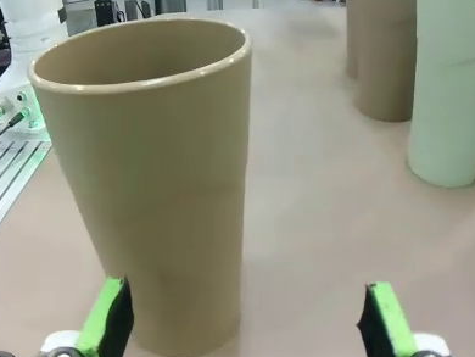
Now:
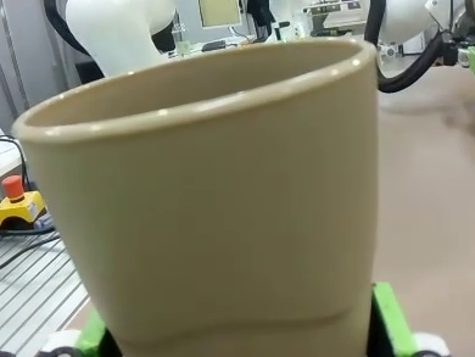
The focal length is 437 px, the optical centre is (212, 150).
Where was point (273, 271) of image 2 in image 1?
[186, 158]
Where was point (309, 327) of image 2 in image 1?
[204, 191]
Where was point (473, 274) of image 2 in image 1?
[320, 184]
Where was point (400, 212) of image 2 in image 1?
[263, 134]
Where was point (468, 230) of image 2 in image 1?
[318, 151]
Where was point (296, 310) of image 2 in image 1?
[197, 180]
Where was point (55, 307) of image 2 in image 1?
out of view
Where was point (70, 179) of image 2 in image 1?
[85, 112]
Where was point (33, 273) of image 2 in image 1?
out of view
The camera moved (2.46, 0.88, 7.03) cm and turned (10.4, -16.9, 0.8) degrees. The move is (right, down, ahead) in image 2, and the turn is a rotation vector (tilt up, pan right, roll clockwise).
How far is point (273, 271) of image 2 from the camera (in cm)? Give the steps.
In image 1: (186, 158)
Lens distortion: small
Without the rotation = (186, 158) rotated by (-10.4, 16.9, -0.8) degrees = (319, 240)
Disparity in x = 319 - 273 = 46 px
Pixels from centre = 319 - 212 = 107 px
Depth = (focal length * move right - pixels from centre * move ahead) / disparity = (437 * 2.46 - 107 * 7.03) / 46 = (1075.02 - 752.21) / 46 = 322.81 / 46 = 7.0 cm
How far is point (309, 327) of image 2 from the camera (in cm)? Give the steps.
In image 1: (204, 191)
Lens distortion: too large to triangulate
Depth by eye ≈ 8.1 cm
